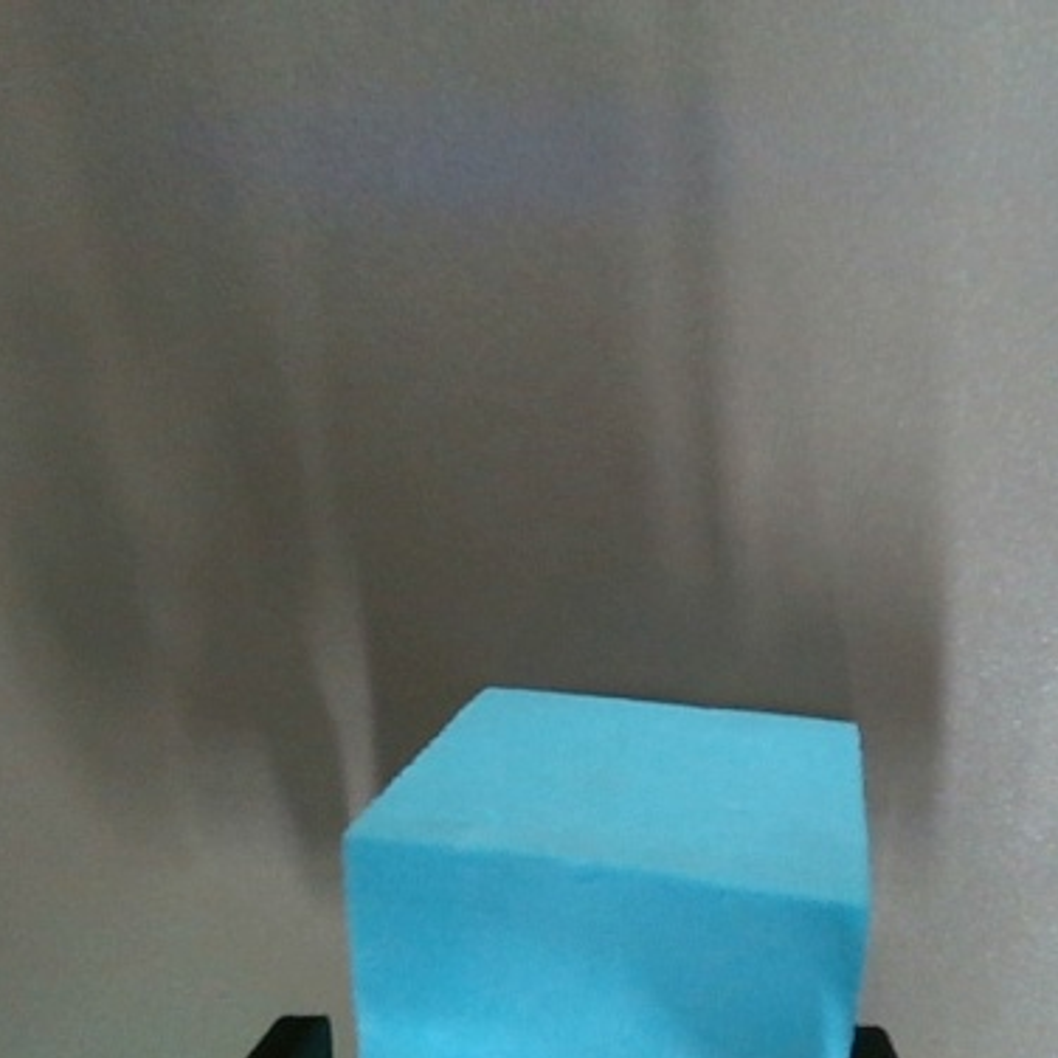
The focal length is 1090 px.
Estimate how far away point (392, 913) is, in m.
0.127
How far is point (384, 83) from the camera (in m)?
0.154
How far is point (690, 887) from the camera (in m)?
0.120
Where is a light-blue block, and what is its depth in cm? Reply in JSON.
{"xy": [606, 893], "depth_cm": 12.2}
